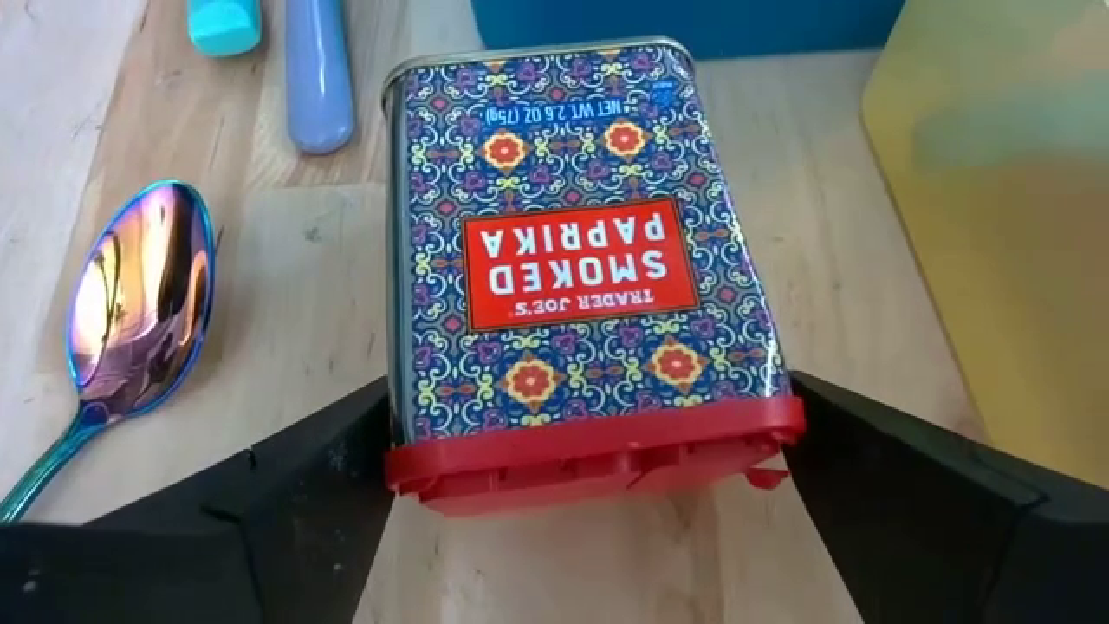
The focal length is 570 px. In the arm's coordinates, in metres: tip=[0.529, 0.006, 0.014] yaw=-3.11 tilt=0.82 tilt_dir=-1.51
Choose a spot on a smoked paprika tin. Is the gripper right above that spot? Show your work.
Smoked paprika tin: pixel (581, 260)
Where the gripper would land: (606, 403)
Error right in the image ~ -0.005 m
Error up in the image ~ 0.013 m
Image right, in the arm's axes = (cos(yaw), sin(yaw)) = (cos(-3.11), sin(-3.11)) = (-1.000, -0.032)
Image up, in the arm's axes = (-sin(yaw), cos(yaw)) = (0.032, -1.000)
Move = error right * image right + error up * image up = -0.005 * (-1.000, -0.032) + 0.013 * (0.032, -1.000) = (0.005, -0.013) m
Goal = tip + move = (0.529, 0.006) + (0.005, -0.013) = (0.534, -0.007) m
Length of the move = sqrt(0.005**2 + (-0.013)**2) = 0.014 m
Lined up (within 0.02 m)? 0.014 < 0.02, so yes
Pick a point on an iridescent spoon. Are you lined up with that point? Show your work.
Iridescent spoon: pixel (130, 312)
Where the gripper would land: (606, 403)
Error right in the image ~ -0.100 m
Error up in the image ~ 0.020 m
Image right, in the arm's axes = (cos(yaw), sin(yaw)) = (cos(-3.11), sin(-3.11)) = (-1.000, -0.032)
Image up, in the arm's axes = (-sin(yaw), cos(yaw)) = (0.032, -1.000)
Move = error right * image right + error up * image up = -0.100 * (-1.000, -0.032) + 0.020 * (0.032, -1.000) = (0.101, -0.017) m
Goal = tip + move = (0.529, 0.006) + (0.101, -0.017) = (0.630, -0.011) m
Length of the move = sqrt(0.101**2 + (-0.017)**2) = 0.102 m
Lined up (within 0.02 m)? 0.102 >= 0.02, so no
